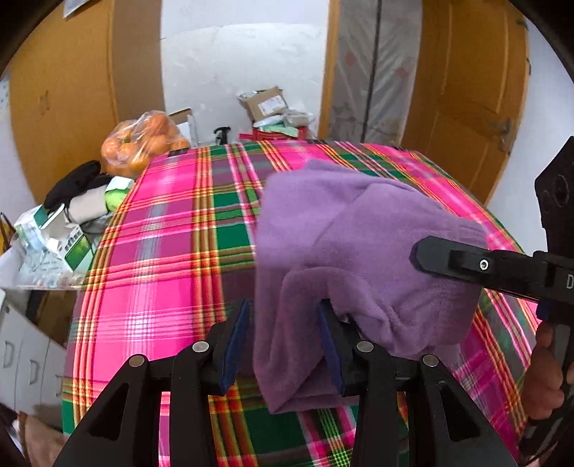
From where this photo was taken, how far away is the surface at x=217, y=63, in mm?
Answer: 883mm
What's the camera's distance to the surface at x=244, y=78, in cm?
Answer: 98.4cm
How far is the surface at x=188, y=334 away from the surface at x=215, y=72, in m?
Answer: 1.341m
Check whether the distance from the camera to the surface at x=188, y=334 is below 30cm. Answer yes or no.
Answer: yes
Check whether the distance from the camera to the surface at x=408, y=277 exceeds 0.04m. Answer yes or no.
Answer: yes
